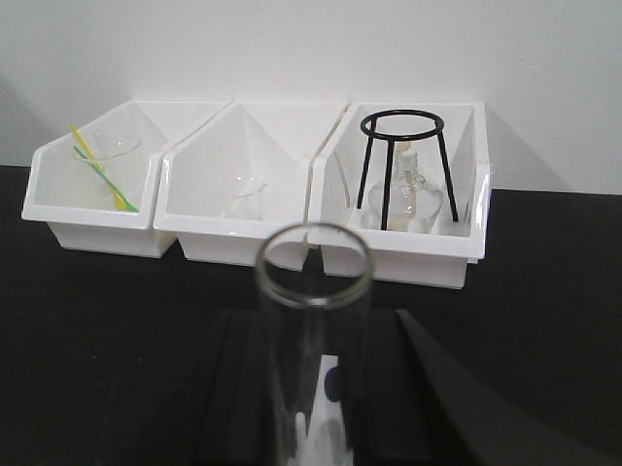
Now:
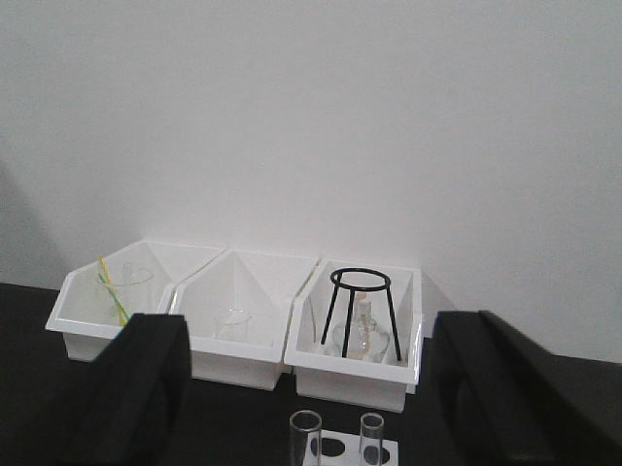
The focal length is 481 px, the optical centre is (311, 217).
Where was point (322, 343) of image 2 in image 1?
[358, 207]
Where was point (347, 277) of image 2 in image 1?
[384, 123]
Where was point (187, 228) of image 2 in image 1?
[179, 80]
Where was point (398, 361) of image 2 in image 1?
[455, 222]
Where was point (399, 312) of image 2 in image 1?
[456, 161]
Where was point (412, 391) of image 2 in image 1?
[475, 262]
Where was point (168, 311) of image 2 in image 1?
[157, 186]
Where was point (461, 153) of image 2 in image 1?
out of view
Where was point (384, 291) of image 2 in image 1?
[434, 138]
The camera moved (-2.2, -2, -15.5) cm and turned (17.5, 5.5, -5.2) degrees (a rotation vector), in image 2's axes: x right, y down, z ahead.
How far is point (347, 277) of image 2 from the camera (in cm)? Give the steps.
Match in image 1: (384, 123)
Lens distortion: small
With the camera's turn undone = (384, 123) rotated by (-17.5, -5.5, 5.2) degrees = (338, 276)
Shift in x = 338 − 347 = -9 px, too small to triangulate
Depth by eye ≈ 68.1 cm
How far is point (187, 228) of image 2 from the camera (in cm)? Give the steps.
Match in image 1: (179, 80)
Lens distortion: small
With the camera's turn undone = (179, 80) rotated by (-17.5, -5.5, 5.2) degrees = (141, 215)
Shift in x = 141 − 187 = -46 px
Pixels from centre = 141 − 311 = -170 px
Depth = (focal length × move right − pixels from centre × move ahead) ÷ shift = (481 × (-2.2) − (-170) × (-15.5)) ÷ (-46) = (-1058.2 − 2635) ÷ (-46) = -3693.2 ÷ (-46) = 80.3 cm
